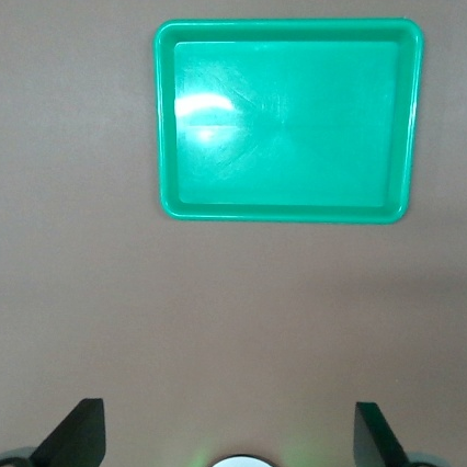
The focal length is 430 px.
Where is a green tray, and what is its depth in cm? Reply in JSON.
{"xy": [286, 116], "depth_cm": 57.3}
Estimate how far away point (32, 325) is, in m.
0.677
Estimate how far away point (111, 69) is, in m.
0.569
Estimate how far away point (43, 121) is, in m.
0.591
